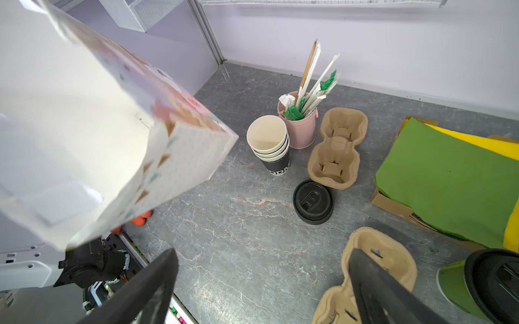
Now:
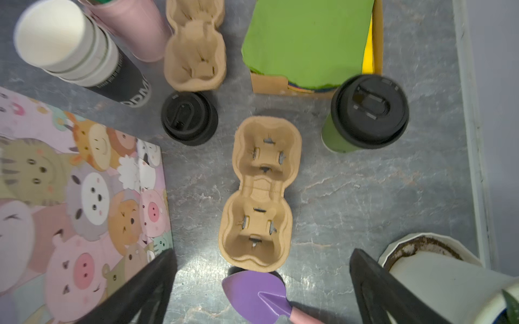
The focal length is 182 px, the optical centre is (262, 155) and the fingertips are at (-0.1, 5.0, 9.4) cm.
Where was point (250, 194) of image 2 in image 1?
[351, 297]
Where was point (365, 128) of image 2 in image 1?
out of view
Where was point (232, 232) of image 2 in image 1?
[323, 322]
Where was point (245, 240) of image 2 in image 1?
out of view
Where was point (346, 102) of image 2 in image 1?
[487, 273]
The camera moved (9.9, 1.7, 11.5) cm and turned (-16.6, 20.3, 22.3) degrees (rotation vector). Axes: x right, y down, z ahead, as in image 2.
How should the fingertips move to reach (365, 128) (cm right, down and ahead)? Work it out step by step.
Match in image 1: out of view, so can't triangulate
Depth by eye ≈ 20.5 cm
Right of the camera = (x - centre x) · depth / focal length = (365 - 262) · 20.5 / 182 = 11.6 cm
Down from the camera = (y - centre y) · depth / focal length = (128 - 155) · 20.5 / 182 = -3.0 cm
Offset = (right, down, depth) - fingertips = (11.6, -3.0, 20.5) - (-0.1, 5.0, 9.4) = (11.7, -8.0, 11.1) cm
If I closed now, would that point be between the fingertips? no
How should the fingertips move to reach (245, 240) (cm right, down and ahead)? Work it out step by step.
Match in image 1: out of view, so can't triangulate
Depth by eye ≈ 29.8 cm
Right of the camera ≈ -2.9 cm
Down from the camera ≈ 13.0 cm
Offset = (right, down, depth) - fingertips = (-2.9, 13.0, 29.8) - (-0.1, 5.0, 9.4) = (-2.8, 8.0, 20.4) cm
If I closed now, would that point be between the fingertips? no
